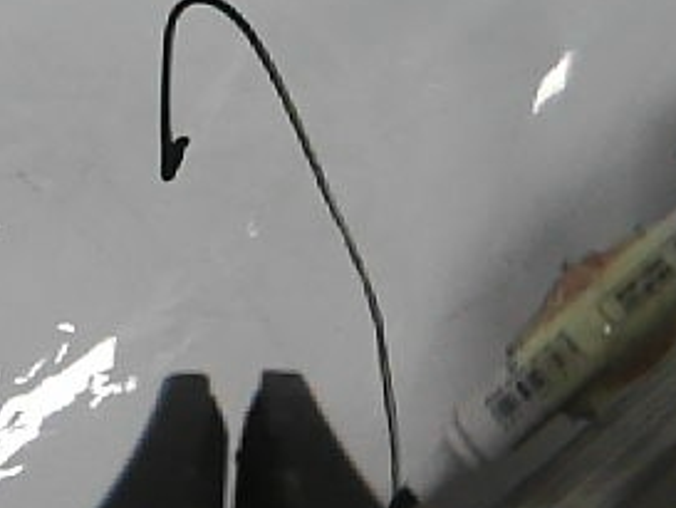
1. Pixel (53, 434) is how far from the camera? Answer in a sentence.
The distance from the camera to pixel (53, 434) is 25.6 centimeters.
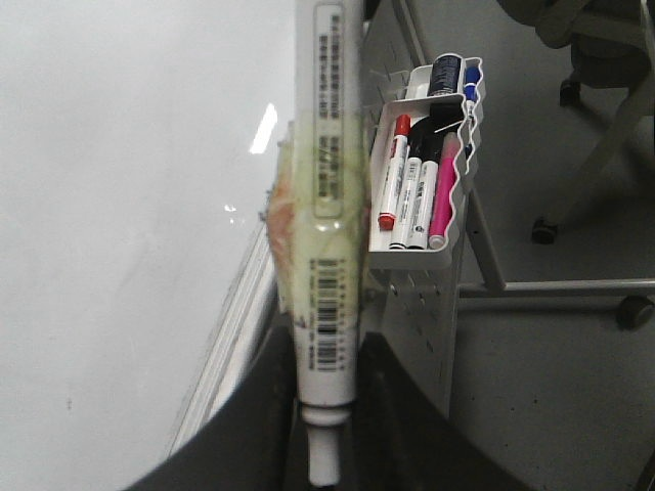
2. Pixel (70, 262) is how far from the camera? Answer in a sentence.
The distance from the camera to pixel (70, 262) is 21.5 centimeters.
